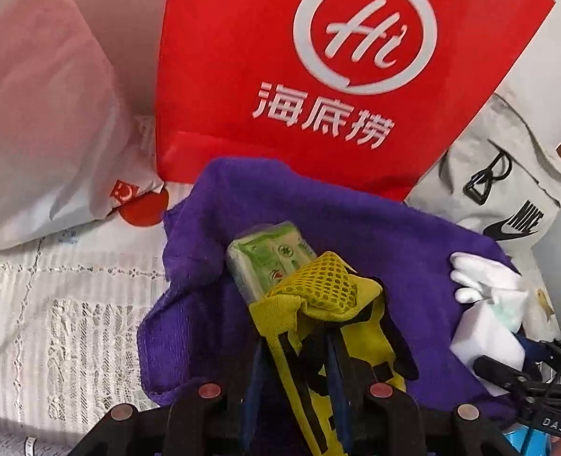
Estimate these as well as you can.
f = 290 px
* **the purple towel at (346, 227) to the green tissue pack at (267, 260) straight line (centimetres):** 9.6
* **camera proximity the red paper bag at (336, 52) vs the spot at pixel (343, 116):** red paper bag at (336, 52)
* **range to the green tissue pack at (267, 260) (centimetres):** 17.5
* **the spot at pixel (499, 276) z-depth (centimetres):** 22.8
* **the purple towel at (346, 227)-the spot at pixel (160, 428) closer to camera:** spot at pixel (160, 428)
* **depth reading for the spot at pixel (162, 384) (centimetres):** 11.0
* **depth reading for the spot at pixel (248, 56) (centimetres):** 14.8
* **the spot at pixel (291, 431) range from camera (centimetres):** 13.0
